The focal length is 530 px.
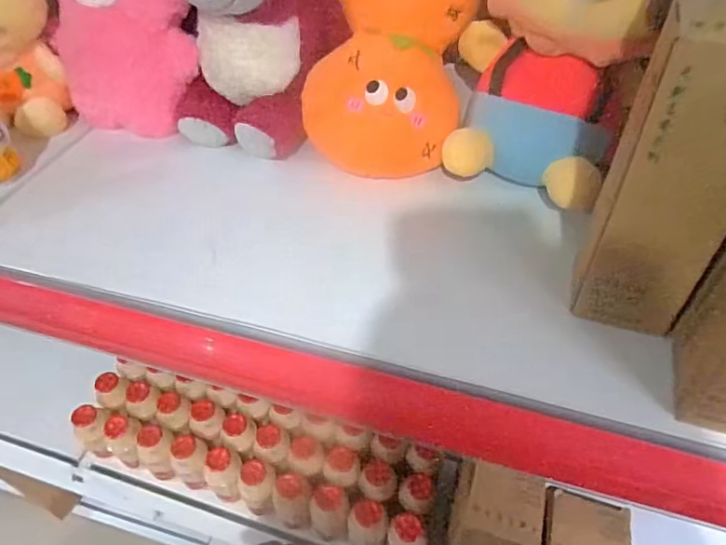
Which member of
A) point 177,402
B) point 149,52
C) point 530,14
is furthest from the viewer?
point 177,402

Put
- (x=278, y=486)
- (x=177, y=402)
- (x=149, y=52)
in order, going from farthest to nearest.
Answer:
(x=177, y=402) → (x=278, y=486) → (x=149, y=52)

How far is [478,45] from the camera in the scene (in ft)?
1.586

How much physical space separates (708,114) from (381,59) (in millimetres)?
272

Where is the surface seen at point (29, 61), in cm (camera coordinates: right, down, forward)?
(-35.1, -22.1, 55.3)

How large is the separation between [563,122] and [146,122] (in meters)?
0.420

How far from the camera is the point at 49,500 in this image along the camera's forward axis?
1.248 m

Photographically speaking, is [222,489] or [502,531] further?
[222,489]

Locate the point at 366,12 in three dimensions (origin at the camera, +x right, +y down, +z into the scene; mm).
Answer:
(3, -232, 475)

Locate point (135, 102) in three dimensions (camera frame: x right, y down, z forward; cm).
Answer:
(-23.9, -17.9, 55.4)

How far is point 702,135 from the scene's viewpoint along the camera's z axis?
0.278m

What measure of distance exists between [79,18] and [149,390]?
0.433m

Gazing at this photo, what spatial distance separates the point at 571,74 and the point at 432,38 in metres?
0.130

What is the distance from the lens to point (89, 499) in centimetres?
127.3

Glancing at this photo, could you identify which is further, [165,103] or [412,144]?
[165,103]

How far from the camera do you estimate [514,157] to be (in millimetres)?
474

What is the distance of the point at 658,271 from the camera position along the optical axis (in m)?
0.343

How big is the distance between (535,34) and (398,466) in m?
0.471

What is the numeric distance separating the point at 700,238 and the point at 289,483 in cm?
47.9

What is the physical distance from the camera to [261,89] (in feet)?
1.763

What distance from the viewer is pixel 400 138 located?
1.551ft

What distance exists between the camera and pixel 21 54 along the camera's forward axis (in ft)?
1.787
